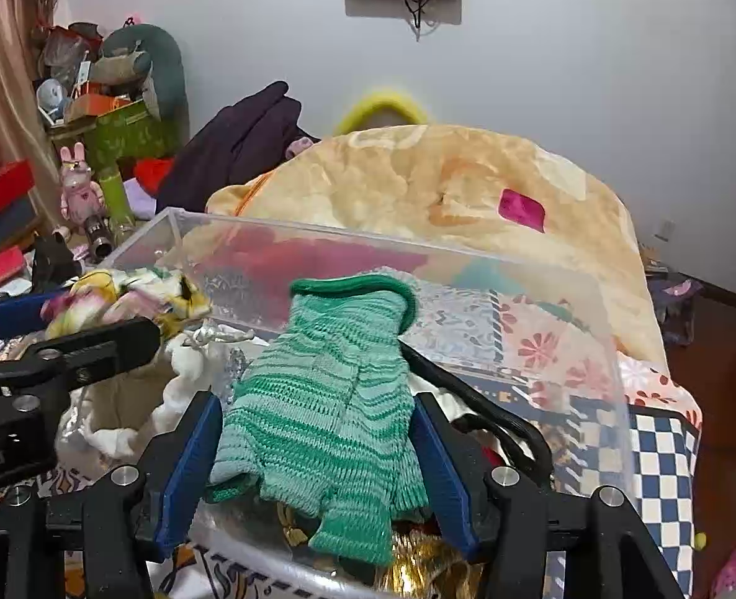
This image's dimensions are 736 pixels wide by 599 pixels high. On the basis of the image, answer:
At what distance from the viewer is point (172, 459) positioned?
0.074 metres

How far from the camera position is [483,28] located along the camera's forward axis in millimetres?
1061

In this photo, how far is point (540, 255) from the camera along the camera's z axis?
498 millimetres

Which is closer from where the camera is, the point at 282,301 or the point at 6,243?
the point at 282,301

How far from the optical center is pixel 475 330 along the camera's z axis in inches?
8.42

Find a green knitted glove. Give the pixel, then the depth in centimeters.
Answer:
(323,393), 11.7 centimeters

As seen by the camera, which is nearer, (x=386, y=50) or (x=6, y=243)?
(x=6, y=243)

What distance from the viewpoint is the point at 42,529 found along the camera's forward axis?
0.149 ft

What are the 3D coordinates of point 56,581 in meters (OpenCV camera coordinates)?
(-0.060, 0.058, 0.041)

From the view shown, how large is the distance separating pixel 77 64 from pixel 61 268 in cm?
140.5

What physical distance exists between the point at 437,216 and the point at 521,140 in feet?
0.908

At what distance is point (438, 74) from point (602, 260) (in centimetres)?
100.7

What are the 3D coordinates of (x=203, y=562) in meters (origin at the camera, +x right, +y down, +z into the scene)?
(-0.069, 0.119, 0.131)

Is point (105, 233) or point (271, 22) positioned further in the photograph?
point (271, 22)

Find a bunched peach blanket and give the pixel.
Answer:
[447, 188]

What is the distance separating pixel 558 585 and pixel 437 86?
1.453 meters

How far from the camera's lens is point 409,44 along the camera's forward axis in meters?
1.161

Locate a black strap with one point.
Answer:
[497, 412]

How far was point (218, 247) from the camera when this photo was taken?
22.5 cm

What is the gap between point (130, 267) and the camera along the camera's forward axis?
0.190 m
